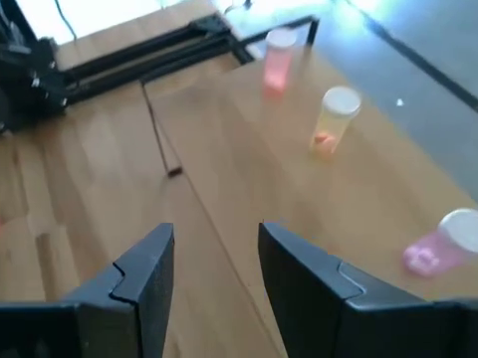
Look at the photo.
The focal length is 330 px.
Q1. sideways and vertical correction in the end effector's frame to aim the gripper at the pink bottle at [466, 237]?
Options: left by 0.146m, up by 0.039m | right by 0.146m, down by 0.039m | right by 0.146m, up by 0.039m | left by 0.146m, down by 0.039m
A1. right by 0.146m, down by 0.039m

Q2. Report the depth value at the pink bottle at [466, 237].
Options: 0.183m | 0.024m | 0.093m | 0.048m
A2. 0.183m

